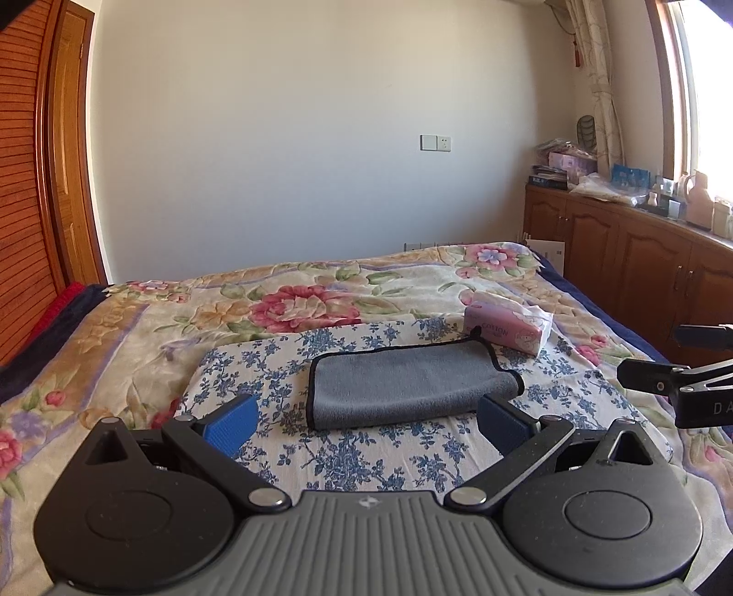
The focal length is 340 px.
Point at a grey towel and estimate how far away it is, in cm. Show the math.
Location: (408, 385)
Edges: (308, 395), (516, 371)
Size in the image = sqrt((516 - 308)^2 + (395 - 371)^2) = 209 px
Physical size: about 29.2 cm
Depth = focal length * physical size / size in the image = 340 * 29.2 / 209 = 47.5 cm
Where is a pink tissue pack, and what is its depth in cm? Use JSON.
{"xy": [506, 328], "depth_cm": 56.8}
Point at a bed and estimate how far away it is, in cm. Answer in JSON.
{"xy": [115, 349], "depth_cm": 57.6}
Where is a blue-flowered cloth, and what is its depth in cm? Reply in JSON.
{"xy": [367, 459], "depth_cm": 36.9}
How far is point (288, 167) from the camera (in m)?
1.564
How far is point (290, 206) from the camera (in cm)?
165.5
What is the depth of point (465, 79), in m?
1.477
